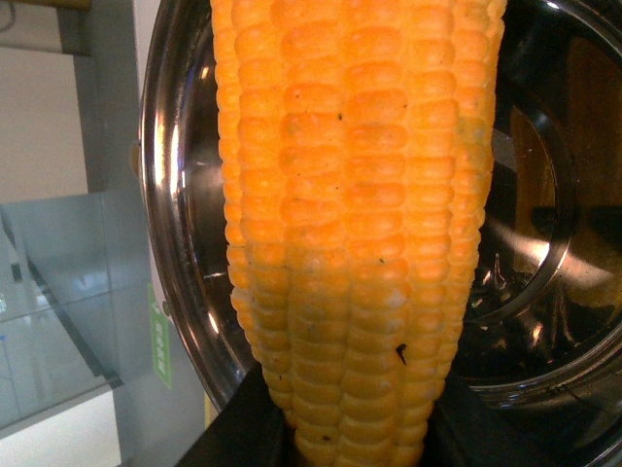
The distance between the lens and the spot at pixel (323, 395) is 2.5 inches.
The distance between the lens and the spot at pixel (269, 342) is 2.6 inches.
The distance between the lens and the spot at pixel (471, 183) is 2.4 inches.
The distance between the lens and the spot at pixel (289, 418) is 2.7 inches.
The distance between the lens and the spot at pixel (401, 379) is 2.5 inches.
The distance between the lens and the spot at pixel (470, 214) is 2.4 inches.
